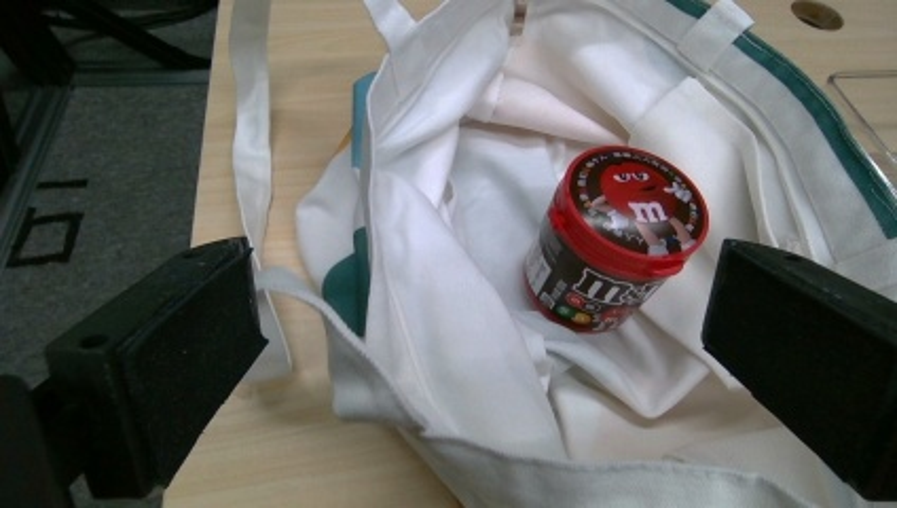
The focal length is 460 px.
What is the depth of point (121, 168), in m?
1.01
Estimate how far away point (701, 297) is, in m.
0.25
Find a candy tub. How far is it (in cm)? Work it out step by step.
Location: (612, 240)
Edge pixels: (548, 210), (675, 273)
Size in the image = sqrt((675 - 548)**2 + (273 - 210)**2) = 142 px
Actual size ~ 5.9 cm
Distance from the camera = focal length * actual size / size in the image = 460 * 5.9 / 142 = 19.1 cm
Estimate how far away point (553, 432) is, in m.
0.17
